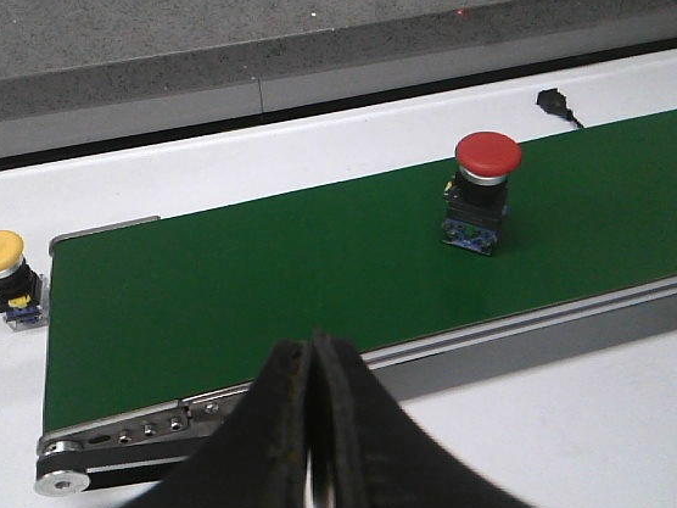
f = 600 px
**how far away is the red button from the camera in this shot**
0.356 m

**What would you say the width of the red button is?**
0.037 m

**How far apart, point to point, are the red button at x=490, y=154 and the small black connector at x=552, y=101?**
0.302 m

